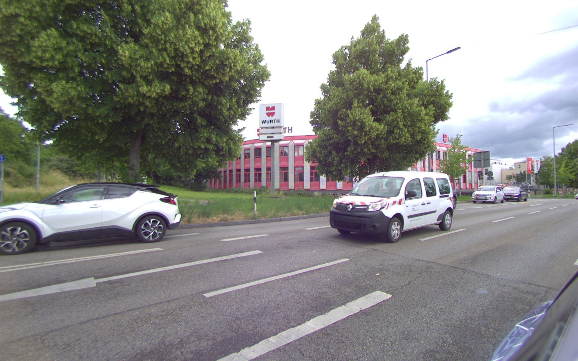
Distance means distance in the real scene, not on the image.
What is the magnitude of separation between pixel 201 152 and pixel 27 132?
600 centimetres

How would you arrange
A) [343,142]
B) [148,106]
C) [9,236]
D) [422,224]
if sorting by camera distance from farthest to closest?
[343,142] > [148,106] > [422,224] > [9,236]

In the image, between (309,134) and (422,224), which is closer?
(422,224)

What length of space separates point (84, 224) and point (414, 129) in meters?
16.3

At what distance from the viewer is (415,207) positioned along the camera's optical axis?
26.0 feet

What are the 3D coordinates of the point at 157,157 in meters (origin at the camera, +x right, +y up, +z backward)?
(-6.26, 0.94, -14.65)

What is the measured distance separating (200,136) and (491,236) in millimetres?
9809

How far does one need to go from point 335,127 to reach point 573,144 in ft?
208

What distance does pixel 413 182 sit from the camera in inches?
351

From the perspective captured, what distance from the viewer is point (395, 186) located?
10019 mm

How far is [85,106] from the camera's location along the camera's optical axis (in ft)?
33.1

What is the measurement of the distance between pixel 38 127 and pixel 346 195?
11.0m

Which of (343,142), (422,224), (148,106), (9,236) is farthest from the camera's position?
(343,142)

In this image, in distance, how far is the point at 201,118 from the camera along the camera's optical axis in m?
11.2

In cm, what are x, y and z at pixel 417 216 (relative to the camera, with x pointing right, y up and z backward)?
(355, -101, -805)

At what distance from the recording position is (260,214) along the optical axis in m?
12.7

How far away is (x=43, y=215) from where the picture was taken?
21.4 feet

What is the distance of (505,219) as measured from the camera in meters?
11.9

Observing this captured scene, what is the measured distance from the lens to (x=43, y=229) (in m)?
6.52

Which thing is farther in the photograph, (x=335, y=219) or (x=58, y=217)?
(x=335, y=219)

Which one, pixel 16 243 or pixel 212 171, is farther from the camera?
pixel 212 171

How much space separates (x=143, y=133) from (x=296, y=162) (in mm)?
28807

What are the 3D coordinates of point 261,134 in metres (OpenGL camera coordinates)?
(-2.13, 3.76, -27.19)
